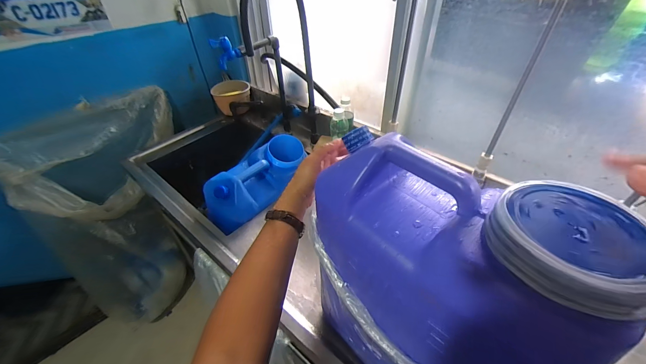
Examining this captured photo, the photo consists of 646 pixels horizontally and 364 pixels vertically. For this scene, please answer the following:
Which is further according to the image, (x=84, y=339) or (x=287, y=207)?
(x=84, y=339)

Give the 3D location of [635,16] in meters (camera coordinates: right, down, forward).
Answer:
(1.733, -0.915, 1.538)

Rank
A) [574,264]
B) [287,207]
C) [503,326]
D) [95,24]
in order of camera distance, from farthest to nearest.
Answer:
[95,24] → [287,207] → [503,326] → [574,264]

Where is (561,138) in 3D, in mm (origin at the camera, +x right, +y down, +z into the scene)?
(579, -105, 674)

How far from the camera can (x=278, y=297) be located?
0.36 meters

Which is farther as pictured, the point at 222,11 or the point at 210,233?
the point at 222,11

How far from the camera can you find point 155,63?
1206mm

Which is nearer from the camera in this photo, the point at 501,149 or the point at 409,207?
the point at 409,207

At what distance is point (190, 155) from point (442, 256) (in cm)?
111.7

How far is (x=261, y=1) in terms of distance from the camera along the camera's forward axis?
44.65 inches

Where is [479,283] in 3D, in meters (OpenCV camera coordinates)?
(0.133, 0.086, 0.235)

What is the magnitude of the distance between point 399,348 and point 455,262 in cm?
16.8

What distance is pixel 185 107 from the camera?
4.308ft

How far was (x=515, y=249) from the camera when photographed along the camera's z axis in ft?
0.71

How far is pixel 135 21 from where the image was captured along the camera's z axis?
3.448 feet

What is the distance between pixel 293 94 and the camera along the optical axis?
1121 mm

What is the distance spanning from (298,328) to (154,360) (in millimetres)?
1127

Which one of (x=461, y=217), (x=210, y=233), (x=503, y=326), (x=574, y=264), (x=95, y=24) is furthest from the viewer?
(x=95, y=24)

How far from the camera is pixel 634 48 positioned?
1596 mm

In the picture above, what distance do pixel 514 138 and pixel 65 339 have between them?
192.2cm

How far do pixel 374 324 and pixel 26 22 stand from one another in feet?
4.23

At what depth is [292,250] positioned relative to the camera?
1.303 ft

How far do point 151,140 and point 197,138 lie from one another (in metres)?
0.25
